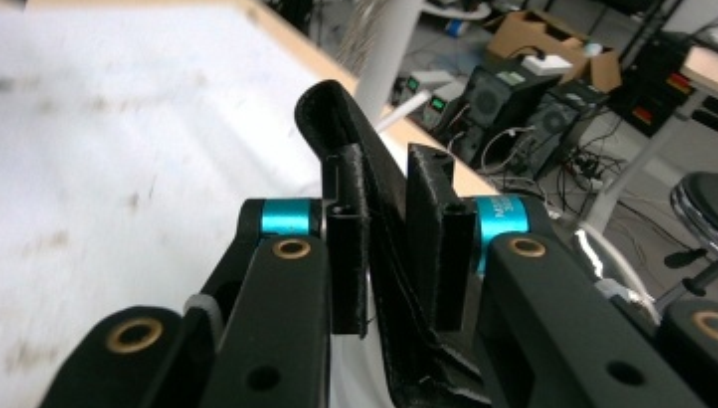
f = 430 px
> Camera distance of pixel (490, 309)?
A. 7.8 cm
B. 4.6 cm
A
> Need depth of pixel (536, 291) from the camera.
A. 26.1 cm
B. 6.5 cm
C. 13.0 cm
B
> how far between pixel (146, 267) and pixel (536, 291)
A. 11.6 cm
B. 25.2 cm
B
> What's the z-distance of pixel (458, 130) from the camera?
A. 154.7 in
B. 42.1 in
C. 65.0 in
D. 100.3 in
C
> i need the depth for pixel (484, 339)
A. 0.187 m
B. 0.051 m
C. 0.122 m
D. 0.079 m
D
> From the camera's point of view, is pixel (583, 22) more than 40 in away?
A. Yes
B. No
A
